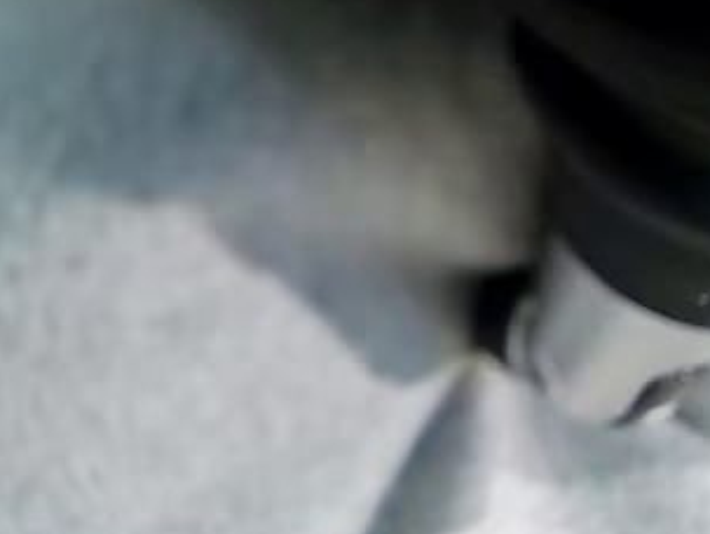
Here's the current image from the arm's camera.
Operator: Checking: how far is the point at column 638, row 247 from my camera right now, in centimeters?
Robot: 6.5cm
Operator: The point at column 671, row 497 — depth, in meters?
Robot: 0.106m
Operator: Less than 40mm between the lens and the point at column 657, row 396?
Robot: no
